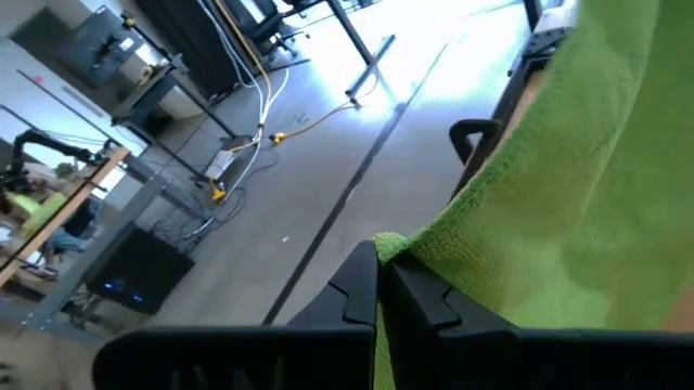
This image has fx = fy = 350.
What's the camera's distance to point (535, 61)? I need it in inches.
23
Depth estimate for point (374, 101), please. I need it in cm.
271
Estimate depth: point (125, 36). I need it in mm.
2563
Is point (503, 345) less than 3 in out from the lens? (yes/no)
yes
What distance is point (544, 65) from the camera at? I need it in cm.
57
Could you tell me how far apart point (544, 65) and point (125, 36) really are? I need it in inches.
117
